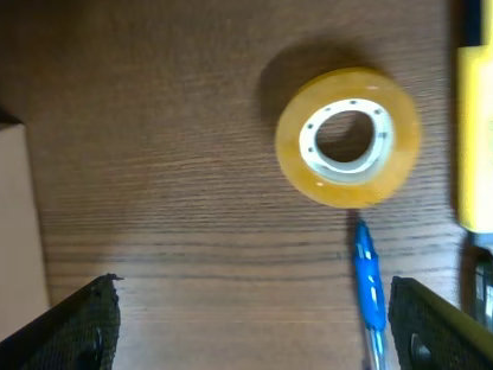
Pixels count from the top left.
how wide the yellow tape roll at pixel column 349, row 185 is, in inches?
2.1 inches
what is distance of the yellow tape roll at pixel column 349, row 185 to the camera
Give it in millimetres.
157 millimetres
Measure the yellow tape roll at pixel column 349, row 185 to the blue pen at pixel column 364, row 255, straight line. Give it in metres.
0.041 metres
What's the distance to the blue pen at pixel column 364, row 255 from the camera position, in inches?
7.0 inches
